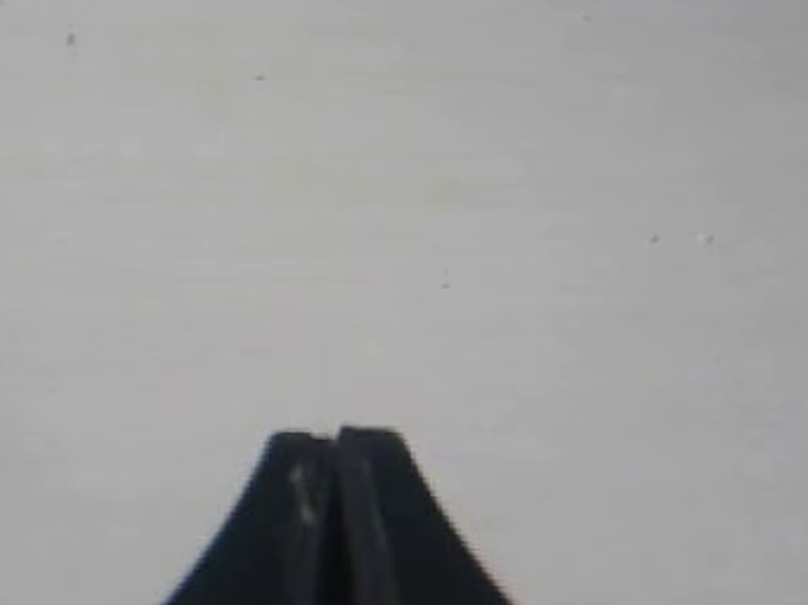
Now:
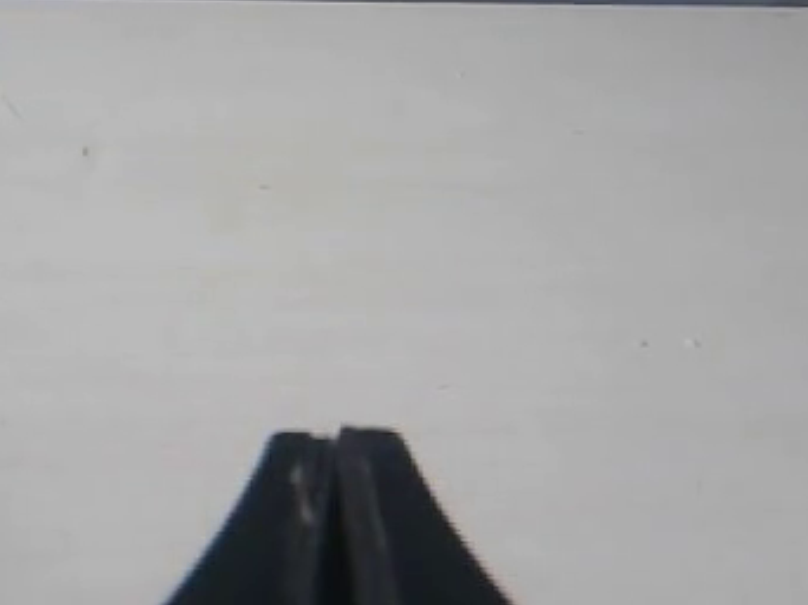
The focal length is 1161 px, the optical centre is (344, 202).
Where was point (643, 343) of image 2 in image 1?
[652, 241]
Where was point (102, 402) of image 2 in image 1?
[91, 304]
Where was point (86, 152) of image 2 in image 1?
[71, 39]
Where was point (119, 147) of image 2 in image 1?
[106, 34]
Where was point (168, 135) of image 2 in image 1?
[158, 22]
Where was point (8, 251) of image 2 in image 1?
out of view
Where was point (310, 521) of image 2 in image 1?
on the gripper
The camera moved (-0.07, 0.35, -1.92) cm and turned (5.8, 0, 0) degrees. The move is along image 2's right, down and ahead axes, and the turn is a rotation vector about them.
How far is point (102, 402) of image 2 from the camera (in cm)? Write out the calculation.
In image 1: (91, 304)
Lens distortion: small
Corrected for the turn = (91, 304) rotated by (-5.8, 0, 0) degrees = (87, 424)
Parallax in y = 424 − 402 = 22 px
Pixels from centre = 424 − 202 = 222 px
Depth = (focal length × move down − pixels from centre × move ahead) / parallax = (1161 × 0.35 − 222 × (-1.92)) / 22 = (406.35 − (-426.24)) / 22 = 832.59 / 22 = 37.8 cm
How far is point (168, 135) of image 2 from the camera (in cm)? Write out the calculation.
In image 1: (158, 22)
Lens distortion: small
Corrected for the turn = (158, 22) rotated by (-5.8, 0, 0) degrees = (160, 141)
Parallax in x = 160 − 168 = -8 px, too small to triangulate
Depth ≈ 53.8 cm
